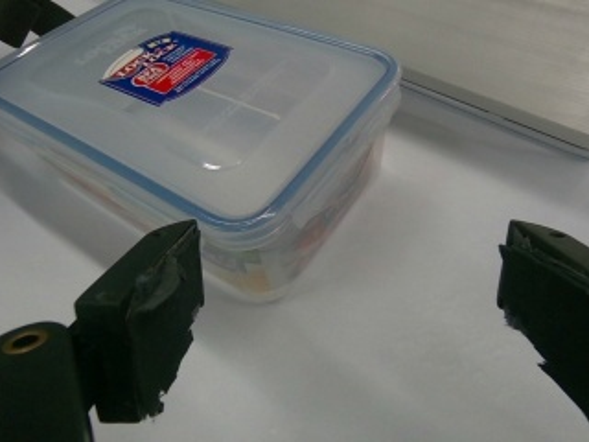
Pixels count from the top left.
### How far does the basket at (569,83) sit from the container at (192,146)? Answer in a sentence.
The container at (192,146) and the basket at (569,83) are 236 mm apart.

### Would you say the container at (192,146) lies more than 100 mm from where the camera is?
Yes.

### Compared with the point at (492,194), is the point at (127,133) closer to the camera?
Yes.

### how far away is the basket at (569,83) from the camera in this shot
Answer in a sentence.
The camera's distance to the basket at (569,83) comes out to 242 mm.

### What's the distance from my viewpoint to the point at (567,207)? Answer in a sentence.
The z-distance from the camera to the point at (567,207) is 203 mm.

### Which one is less deep in the scene, the point at (431,400) or the point at (551,113)? Answer in a sentence.
Between the point at (431,400) and the point at (551,113), the one more in the foreground is the point at (431,400).

